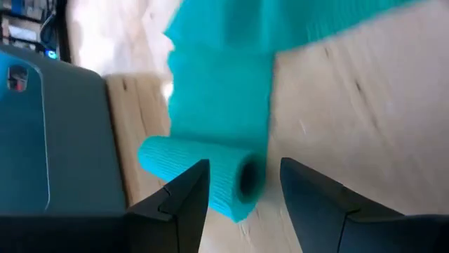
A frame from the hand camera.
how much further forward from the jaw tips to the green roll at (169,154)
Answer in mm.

49 millimetres

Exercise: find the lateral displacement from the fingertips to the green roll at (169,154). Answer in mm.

left by 50 millimetres

